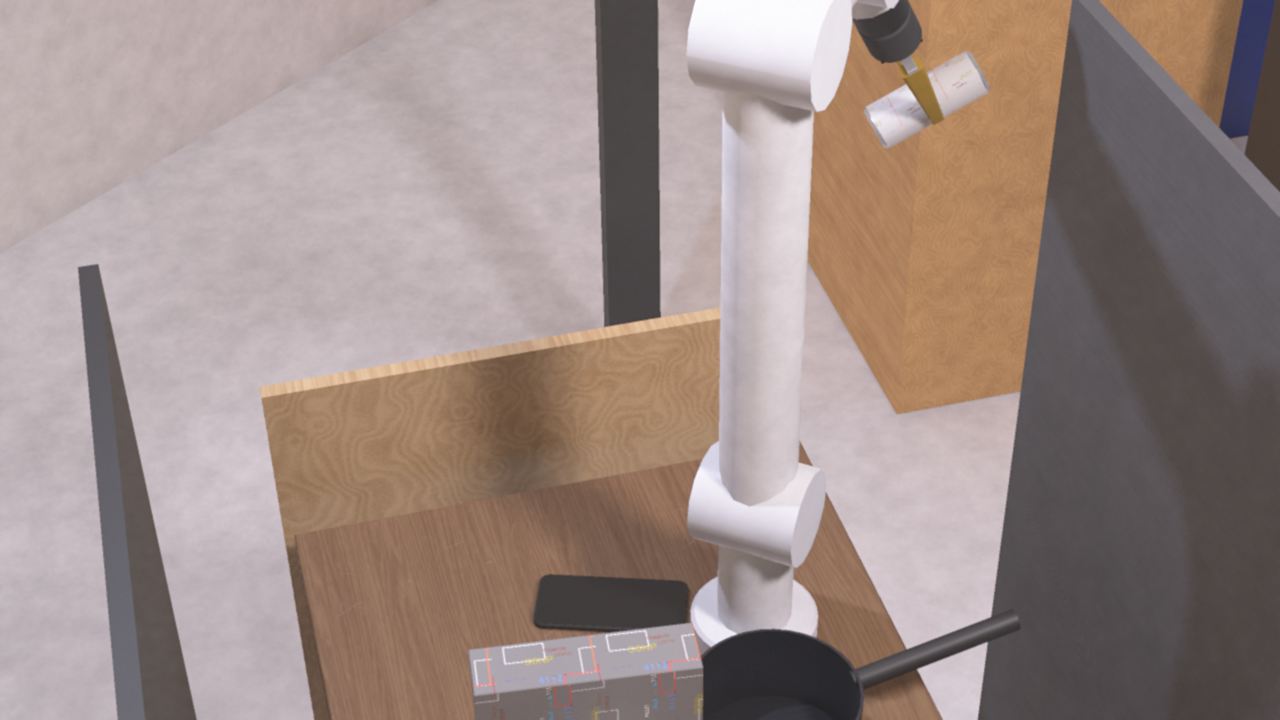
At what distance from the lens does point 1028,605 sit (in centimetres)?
254.2

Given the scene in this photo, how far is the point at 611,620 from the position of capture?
2144 mm

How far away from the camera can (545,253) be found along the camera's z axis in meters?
4.19

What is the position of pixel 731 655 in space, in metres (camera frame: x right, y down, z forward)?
(0.090, 0.292, 2.016)

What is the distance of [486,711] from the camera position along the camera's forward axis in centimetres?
171.9

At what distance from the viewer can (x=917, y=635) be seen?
3.32 meters

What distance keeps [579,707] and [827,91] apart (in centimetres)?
56.0

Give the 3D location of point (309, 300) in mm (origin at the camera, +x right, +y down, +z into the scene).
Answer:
(-660, -119, 4071)

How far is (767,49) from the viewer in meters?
1.65

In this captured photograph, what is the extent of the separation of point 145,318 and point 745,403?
239.1 centimetres

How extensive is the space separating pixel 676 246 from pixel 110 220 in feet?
3.94

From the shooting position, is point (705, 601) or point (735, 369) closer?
point (735, 369)

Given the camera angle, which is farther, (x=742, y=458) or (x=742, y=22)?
(x=742, y=458)

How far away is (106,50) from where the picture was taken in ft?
13.92

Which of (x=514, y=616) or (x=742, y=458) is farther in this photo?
(x=514, y=616)

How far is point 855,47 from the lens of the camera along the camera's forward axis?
143.02 inches

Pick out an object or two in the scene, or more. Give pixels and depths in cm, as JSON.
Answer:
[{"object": "phone", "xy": [608, 603], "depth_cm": 216.4}]

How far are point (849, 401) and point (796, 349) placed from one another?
194.2 centimetres
